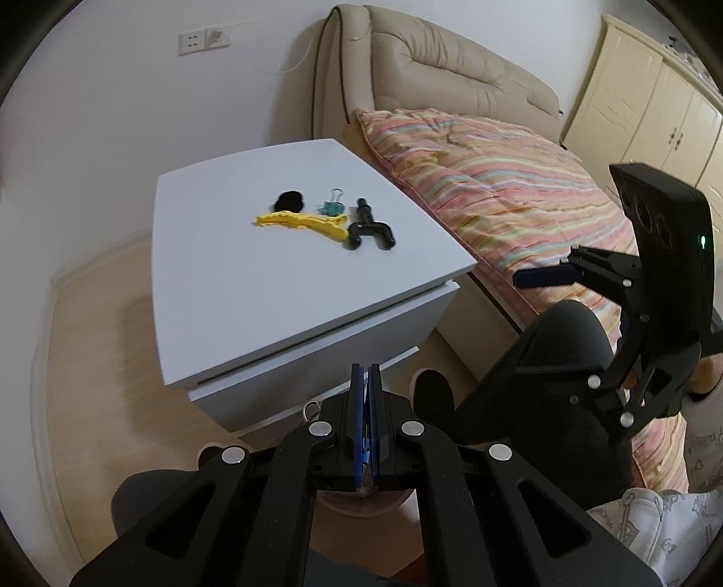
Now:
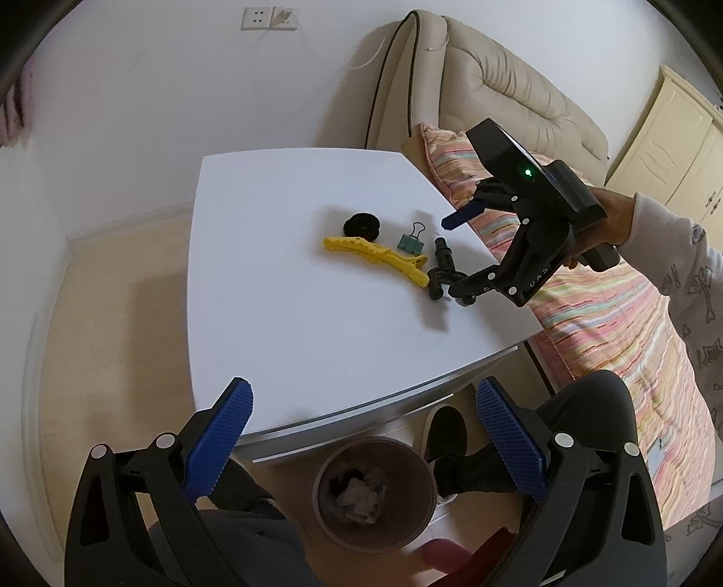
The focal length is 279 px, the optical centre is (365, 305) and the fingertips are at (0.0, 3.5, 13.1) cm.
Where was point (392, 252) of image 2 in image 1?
[314, 216]
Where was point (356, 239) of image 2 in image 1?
[283, 212]
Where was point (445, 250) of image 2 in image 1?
[365, 207]
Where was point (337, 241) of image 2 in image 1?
[267, 217]
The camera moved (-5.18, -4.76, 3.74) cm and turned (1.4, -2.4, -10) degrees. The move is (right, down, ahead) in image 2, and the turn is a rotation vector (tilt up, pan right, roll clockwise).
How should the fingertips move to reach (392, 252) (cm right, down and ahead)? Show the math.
In image 1: (314, 216)
Lens distortion: small
With the camera's turn undone = (314, 216) rotated by (-1.4, 2.4, 10) degrees = (342, 218)
Shift in x = 342 - 392 = -50 px
Pixels from centre = 342 - 365 = -23 px
Depth = (focal length × move right - pixels from centre × move ahead) / shift = (279 × (-5.18) - (-23) × 3.74) / (-50) = (-1445.22 - (-86.02)) / (-50) = -1359.2 / (-50) = 27.2 cm
Right of the camera ≈ 2.8 cm
Down from the camera ≈ -5.3 cm
Offset = (right, down, depth) - fingertips = (2.8, -5.3, 27.2) - (0.0, 3.5, 13.1) = (2.8, -8.8, 14.1) cm
If I closed now, would that point be between the fingertips? no
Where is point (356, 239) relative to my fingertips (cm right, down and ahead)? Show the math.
In image 1: (283, 212)
Lens distortion: too large to triangulate
Depth ≈ 26.3 cm
Right of the camera ≈ -0.8 cm
Down from the camera ≈ -6.4 cm
Offset = (right, down, depth) - fingertips = (-0.8, -6.4, 26.3) - (0.0, 3.5, 13.1) = (-0.8, -9.9, 13.2) cm
If I closed now, would that point be between the fingertips? no
